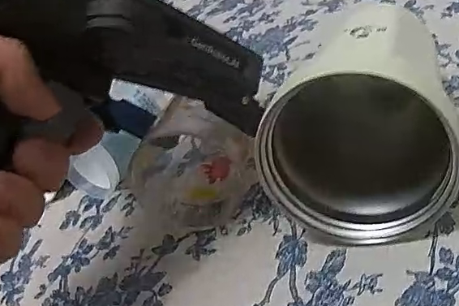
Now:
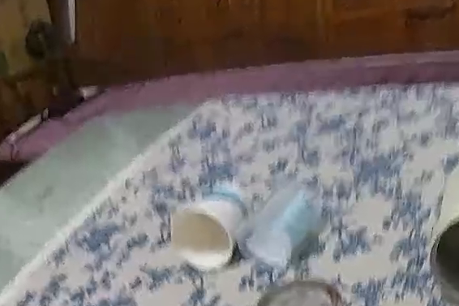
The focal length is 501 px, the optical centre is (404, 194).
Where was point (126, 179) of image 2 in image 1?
hidden
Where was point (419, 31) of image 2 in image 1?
out of view
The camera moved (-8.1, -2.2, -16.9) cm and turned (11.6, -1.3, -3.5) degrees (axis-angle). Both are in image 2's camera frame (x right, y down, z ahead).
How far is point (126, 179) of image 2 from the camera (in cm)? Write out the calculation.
Match in image 1: hidden, so can't triangulate
Estimated depth ≈ 70.4 cm
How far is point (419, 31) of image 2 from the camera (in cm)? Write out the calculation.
Match in image 1: out of view, so can't triangulate
Estimated depth ≈ 145.1 cm
